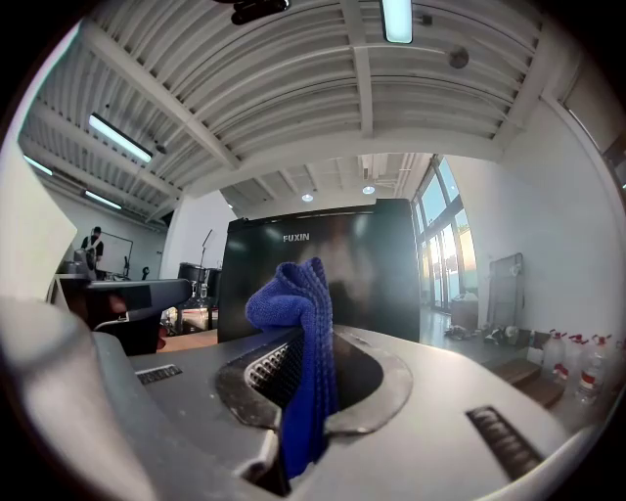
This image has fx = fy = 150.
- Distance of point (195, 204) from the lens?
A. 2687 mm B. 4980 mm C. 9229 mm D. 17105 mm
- A
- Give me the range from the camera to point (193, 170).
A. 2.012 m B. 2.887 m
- A
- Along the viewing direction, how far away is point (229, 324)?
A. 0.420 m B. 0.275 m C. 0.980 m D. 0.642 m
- B
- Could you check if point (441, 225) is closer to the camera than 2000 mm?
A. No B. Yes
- A
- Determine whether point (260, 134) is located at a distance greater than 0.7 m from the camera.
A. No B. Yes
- B
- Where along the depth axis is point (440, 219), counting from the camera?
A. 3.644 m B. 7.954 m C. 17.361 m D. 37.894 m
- A
